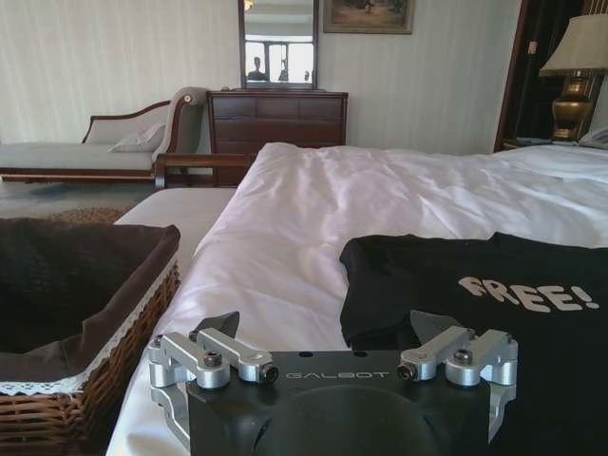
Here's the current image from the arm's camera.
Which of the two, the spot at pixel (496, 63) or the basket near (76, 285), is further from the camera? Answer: The spot at pixel (496, 63)
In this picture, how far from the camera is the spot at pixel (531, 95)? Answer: 11.0 feet
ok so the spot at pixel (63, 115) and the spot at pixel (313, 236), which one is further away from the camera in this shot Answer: The spot at pixel (63, 115)
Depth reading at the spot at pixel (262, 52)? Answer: 10.8 feet
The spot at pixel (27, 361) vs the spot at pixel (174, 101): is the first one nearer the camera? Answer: Yes
